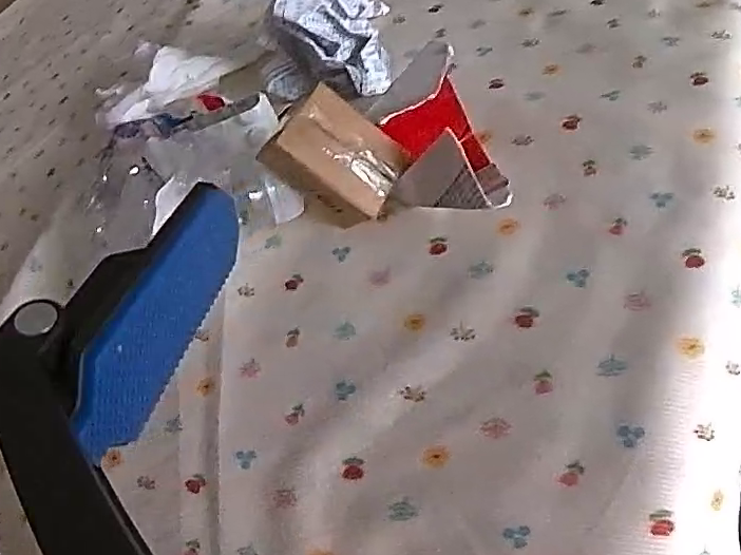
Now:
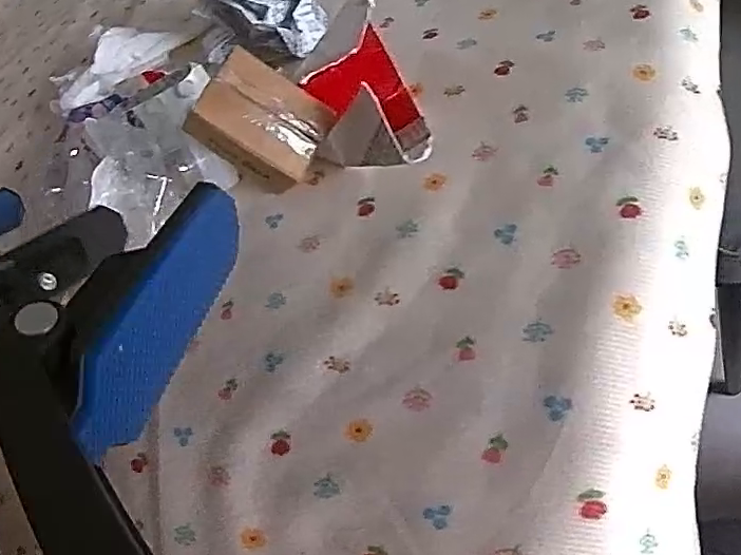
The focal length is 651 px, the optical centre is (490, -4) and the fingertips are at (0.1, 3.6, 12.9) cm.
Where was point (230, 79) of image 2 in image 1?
[313, 115]
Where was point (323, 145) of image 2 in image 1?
[397, 184]
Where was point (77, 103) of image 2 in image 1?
[125, 119]
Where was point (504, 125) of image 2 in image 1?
[573, 176]
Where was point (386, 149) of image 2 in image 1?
[466, 193]
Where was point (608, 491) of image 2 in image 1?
[675, 511]
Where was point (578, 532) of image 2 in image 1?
[649, 548]
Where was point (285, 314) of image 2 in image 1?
[355, 345]
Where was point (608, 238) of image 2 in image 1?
[674, 285]
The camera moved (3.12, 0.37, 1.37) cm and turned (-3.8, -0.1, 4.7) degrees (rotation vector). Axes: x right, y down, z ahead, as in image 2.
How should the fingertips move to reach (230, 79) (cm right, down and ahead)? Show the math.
In image 1: (313, 115)
Lens distortion: too large to triangulate
Estimated depth ≈ 21.2 cm
Right of the camera ≈ -9.0 cm
Down from the camera ≈ 2.9 cm
Offset = (right, down, depth) - fingertips = (-9.0, 2.9, 21.2) - (0.1, 3.6, 12.9) = (-9.1, -0.7, 8.3) cm
Between the fingers? no
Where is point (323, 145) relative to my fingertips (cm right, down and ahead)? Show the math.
In image 1: (397, 184)
Lens distortion: small
With the camera's turn undone = (397, 184) rotated by (3.8, 0.1, -4.7) degrees = (413, 145)
Parallax in x = 413 - 323 = 90 px
Pixels from centre = 413 - 490 = -77 px
Depth = (focal length × move right - pixels from centre × move ahead) / parallax = (651 × 3.12 - (-77) × 1.37) / 90 = (2031.12 - (-105.49)) / 90 = 2136.61 / 90 = 23.7 cm
Right of the camera ≈ -6.4 cm
Down from the camera ≈ 5.7 cm
Offset = (right, down, depth) - fingertips = (-6.4, 5.7, 23.7) - (0.1, 3.6, 12.9) = (-6.5, 2.1, 10.8) cm
Between the fingers? no
